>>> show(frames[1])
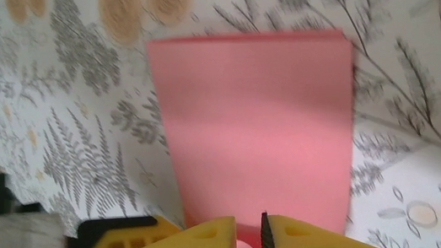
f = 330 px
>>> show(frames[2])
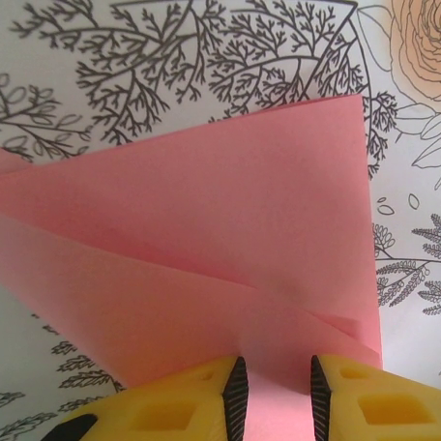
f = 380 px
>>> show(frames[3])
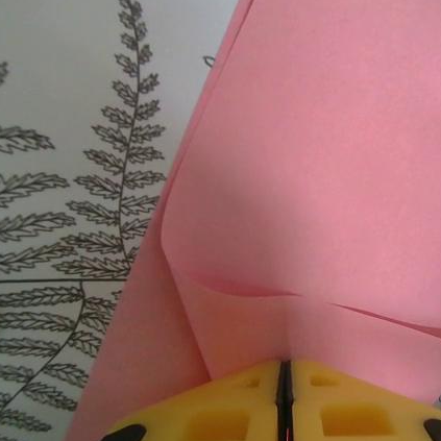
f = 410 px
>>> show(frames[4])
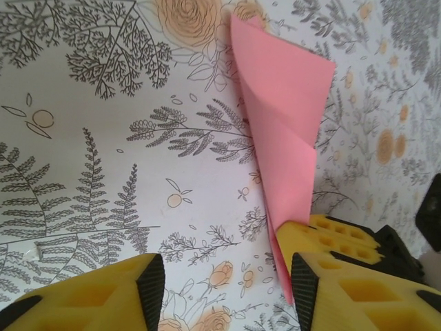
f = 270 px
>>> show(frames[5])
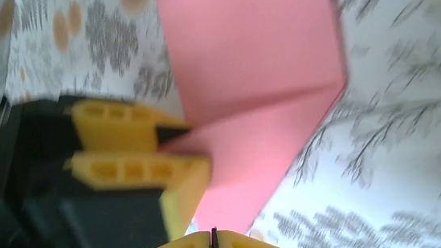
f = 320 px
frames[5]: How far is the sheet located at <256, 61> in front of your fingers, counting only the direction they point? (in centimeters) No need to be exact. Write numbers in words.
Seven centimetres
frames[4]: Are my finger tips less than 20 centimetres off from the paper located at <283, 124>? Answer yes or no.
Yes
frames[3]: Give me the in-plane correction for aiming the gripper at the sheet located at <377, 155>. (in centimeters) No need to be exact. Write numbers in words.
Right two centimetres, up five centimetres
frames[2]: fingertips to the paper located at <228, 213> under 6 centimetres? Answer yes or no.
Yes
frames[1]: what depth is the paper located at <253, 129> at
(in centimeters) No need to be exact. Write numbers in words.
Fourteen centimetres
